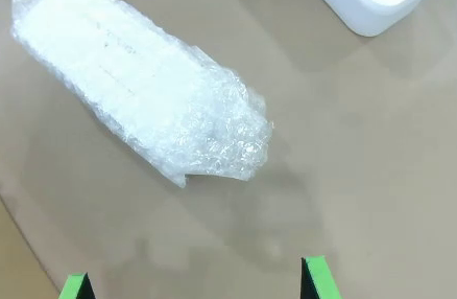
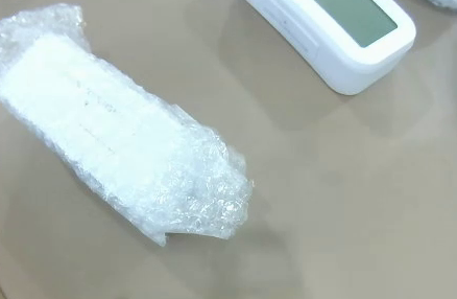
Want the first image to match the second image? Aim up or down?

up

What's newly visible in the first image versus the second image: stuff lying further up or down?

down

